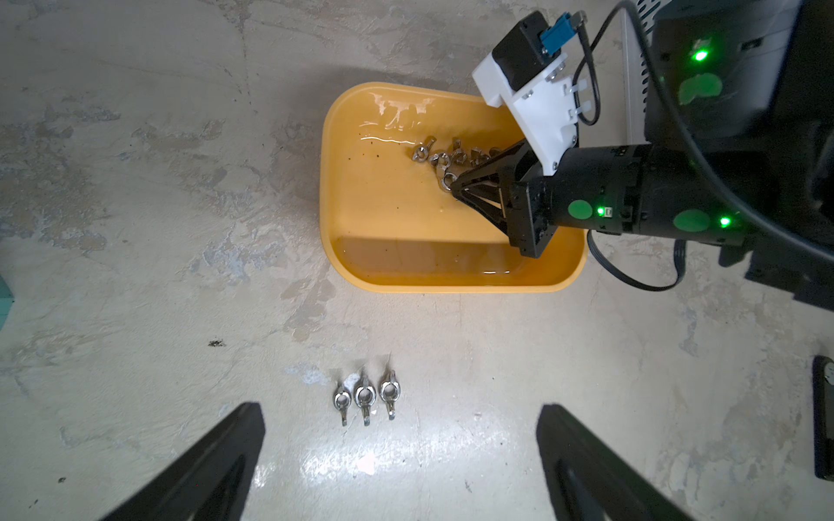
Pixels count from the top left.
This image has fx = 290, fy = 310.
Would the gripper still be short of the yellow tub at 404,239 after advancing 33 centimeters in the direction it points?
No
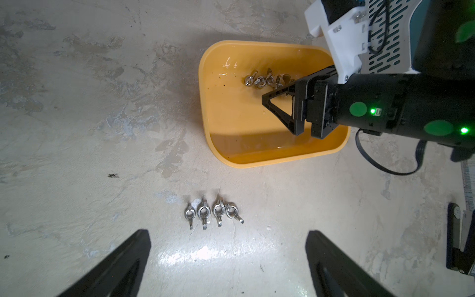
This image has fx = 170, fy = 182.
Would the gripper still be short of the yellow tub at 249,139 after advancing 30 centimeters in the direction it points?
No
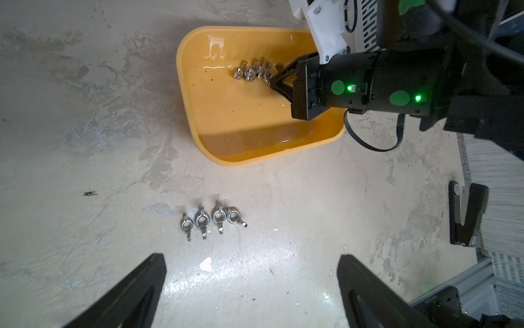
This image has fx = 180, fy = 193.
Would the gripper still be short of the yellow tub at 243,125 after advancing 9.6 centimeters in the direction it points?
Yes
